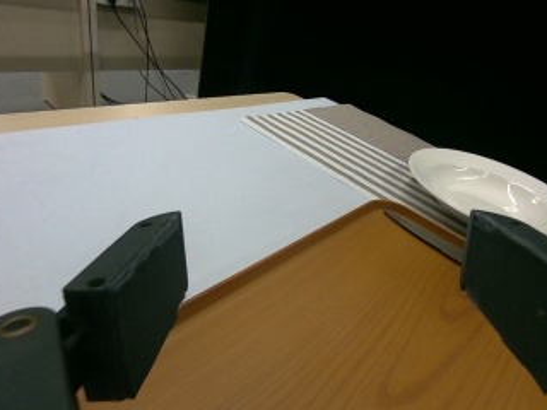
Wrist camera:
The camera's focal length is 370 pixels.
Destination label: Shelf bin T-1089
Operator: What's the depth of pixel (64, 164) in this frame?
Robot: Approx. 36.9 centimetres
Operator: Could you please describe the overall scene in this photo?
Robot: A table is partly covered by a plain white sheet, with a brown wood-grain tray in front and a striped cloth or mat beyond it. A shiny white dish sits on the right, and a dark knife-like object lies near the tray's far edge. Two dark gripper fingers frame the view, and some cables hang in the background.
Operator: From the camera, how far is the wooden tray @ (344, 323)?
Robot: Approx. 25.8 centimetres
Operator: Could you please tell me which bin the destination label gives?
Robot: The label gives bin T-1089.
Operator: Which of pixel (469, 168) and pixel (341, 96) is the camera farther from?
Robot: Pixel (341, 96)
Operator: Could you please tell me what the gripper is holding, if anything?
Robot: Nothing that can be seen.
Operator: Pixel (380, 322) is how far from the wooden tray @ (344, 323)?
Robot: Approx. 2.9 centimetres
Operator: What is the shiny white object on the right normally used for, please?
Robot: It is a dish, normally used for serving or holding food.
